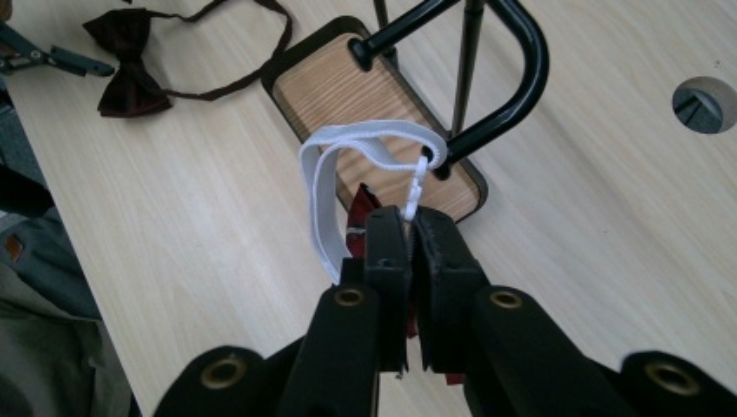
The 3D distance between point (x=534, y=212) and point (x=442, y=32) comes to 17.9 cm.
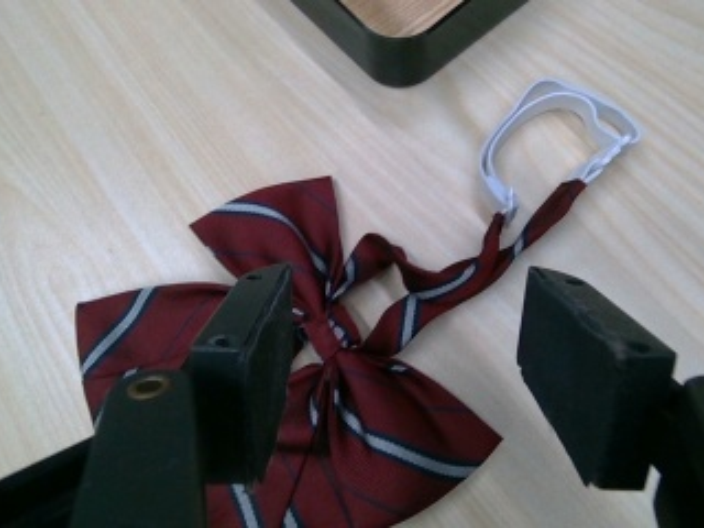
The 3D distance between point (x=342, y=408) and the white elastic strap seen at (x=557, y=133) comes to 14.2 cm.
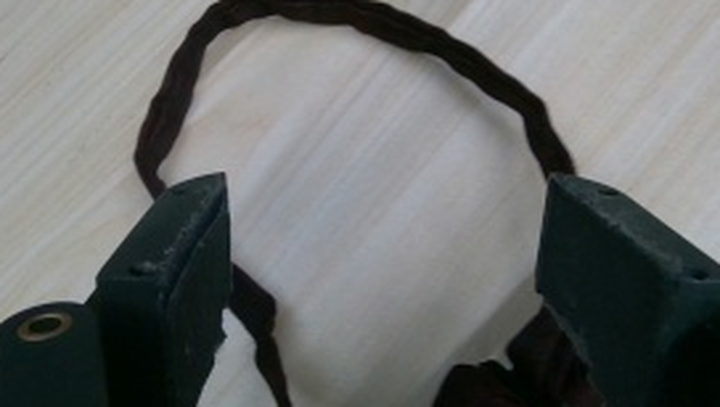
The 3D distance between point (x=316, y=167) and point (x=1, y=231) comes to 10.8 cm.
